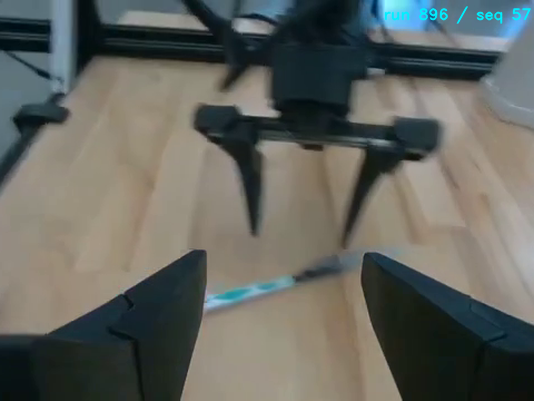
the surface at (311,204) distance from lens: 37.2 centimetres
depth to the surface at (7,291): 28.0 centimetres
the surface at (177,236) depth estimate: 33.0 centimetres
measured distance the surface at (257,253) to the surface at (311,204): 8.4 centimetres
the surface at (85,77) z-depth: 50.7 centimetres
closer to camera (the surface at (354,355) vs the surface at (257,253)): the surface at (354,355)
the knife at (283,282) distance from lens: 30.3 centimetres
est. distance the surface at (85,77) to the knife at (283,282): 41.9 centimetres
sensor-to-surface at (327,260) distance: 32.5 centimetres
